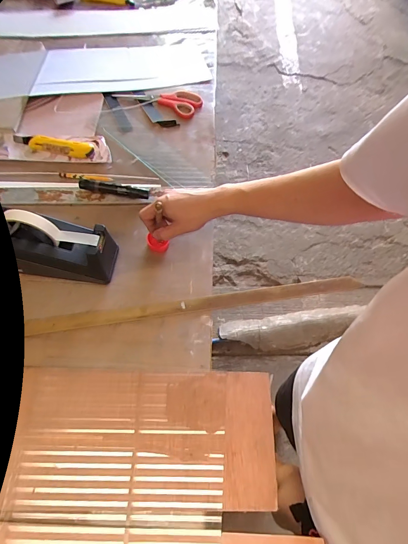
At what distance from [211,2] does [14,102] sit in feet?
2.146

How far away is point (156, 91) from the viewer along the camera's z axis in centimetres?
75.7

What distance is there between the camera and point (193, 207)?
48.6 cm

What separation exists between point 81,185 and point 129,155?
0.127 m

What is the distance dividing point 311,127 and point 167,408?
182.0 cm

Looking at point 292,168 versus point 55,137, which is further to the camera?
point 292,168

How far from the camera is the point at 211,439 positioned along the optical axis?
49.6 centimetres

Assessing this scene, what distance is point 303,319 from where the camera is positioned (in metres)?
1.340

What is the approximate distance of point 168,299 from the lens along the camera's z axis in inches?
21.76

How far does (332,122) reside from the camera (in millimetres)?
1862

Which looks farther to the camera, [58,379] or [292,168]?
[292,168]

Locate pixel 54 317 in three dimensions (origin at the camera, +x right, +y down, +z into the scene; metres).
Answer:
(-0.247, 0.075, 0.530)

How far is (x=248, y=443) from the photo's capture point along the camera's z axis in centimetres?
47.0

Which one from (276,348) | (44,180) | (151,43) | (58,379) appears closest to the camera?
(58,379)

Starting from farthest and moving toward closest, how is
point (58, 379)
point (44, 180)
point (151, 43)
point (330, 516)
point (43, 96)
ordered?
point (151, 43)
point (43, 96)
point (44, 180)
point (58, 379)
point (330, 516)

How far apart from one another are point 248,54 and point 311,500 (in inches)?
95.59

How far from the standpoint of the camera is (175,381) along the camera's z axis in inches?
20.22

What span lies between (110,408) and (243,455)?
22.1cm

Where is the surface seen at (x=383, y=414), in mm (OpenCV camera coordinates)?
(153, 121, 273)

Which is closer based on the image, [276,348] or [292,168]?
[276,348]

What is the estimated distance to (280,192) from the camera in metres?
0.439

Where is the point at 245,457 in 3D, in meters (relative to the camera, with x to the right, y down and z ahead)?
(0.060, 0.266, 0.461)

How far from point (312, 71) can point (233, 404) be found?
7.303 feet
